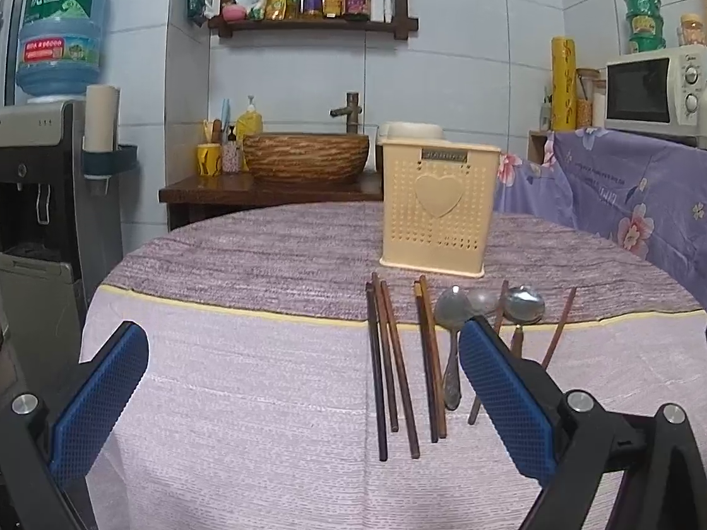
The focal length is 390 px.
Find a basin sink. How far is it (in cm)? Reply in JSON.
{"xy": [306, 159], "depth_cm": 102.3}
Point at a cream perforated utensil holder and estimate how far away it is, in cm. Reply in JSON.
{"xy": [439, 208], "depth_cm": 43.2}
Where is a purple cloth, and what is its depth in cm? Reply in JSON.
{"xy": [252, 418], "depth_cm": 21.3}
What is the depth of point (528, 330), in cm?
30.2
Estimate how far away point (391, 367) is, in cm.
26.7
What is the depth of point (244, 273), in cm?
44.9
